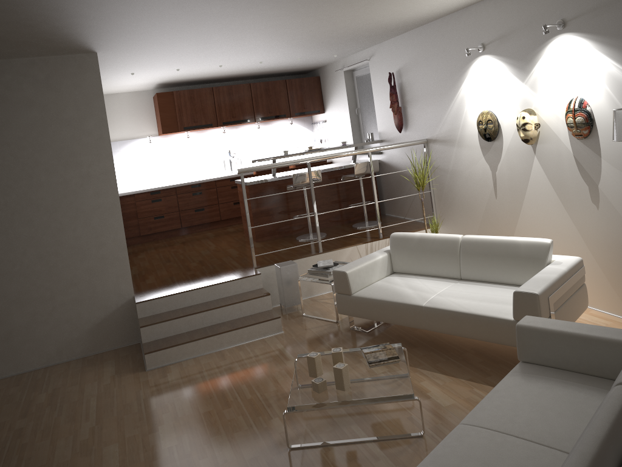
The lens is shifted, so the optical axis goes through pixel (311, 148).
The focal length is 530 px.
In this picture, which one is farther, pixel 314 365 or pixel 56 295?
pixel 56 295

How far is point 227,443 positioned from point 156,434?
54cm

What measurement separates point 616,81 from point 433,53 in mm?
2306

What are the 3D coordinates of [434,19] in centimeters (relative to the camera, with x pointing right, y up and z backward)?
(134, 140, -578)

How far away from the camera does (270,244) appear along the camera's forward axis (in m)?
6.62

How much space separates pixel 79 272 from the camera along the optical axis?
4953 mm

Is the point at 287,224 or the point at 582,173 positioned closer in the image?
the point at 582,173

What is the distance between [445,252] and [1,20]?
12.4 feet

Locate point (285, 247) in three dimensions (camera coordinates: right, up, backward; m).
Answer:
(-0.31, -1.18, -6.36)

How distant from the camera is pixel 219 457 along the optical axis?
3.08 m

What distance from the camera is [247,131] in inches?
364

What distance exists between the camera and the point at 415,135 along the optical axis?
6.56 metres

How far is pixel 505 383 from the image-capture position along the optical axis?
2708mm

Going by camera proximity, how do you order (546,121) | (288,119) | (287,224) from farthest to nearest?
1. (288,119)
2. (287,224)
3. (546,121)

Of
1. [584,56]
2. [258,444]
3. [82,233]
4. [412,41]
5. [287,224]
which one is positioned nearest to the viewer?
[258,444]

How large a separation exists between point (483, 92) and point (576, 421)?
352 cm

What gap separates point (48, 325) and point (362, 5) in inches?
159

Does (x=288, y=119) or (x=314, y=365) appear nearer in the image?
(x=314, y=365)

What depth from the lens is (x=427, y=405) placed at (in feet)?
10.9

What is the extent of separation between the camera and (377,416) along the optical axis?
3.27m

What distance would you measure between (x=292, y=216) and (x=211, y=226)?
74.9 inches

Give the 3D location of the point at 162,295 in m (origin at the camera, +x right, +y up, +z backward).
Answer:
(-1.40, -1.38, -5.01)

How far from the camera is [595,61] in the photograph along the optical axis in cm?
407
